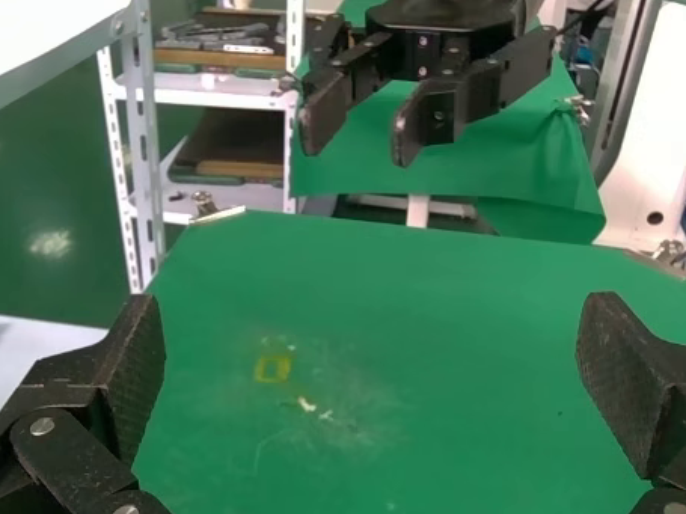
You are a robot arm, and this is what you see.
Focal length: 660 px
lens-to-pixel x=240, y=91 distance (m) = 1.613
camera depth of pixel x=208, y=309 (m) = 0.663
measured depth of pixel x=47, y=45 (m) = 0.470
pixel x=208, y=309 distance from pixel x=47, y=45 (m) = 0.293
